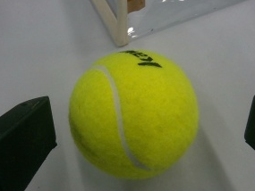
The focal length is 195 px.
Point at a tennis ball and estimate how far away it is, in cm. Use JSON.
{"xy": [134, 113], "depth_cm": 7.5}
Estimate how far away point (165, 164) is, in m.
0.09
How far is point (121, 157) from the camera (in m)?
0.08
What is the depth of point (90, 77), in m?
0.09
